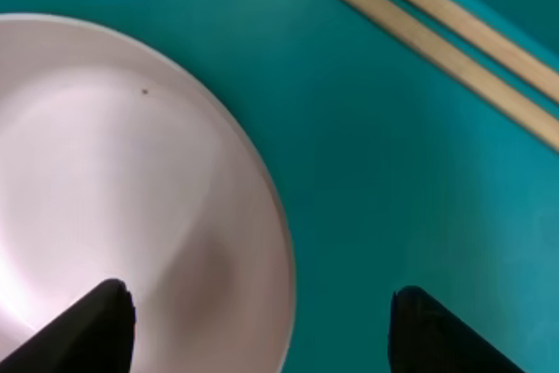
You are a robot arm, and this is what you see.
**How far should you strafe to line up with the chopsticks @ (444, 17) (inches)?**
2.0 in right

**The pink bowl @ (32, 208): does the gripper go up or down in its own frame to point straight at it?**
down

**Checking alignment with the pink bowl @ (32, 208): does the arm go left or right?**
left

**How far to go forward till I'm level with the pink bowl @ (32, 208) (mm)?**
about 69 mm

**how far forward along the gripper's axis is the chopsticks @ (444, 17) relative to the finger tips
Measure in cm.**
about 7.5 cm

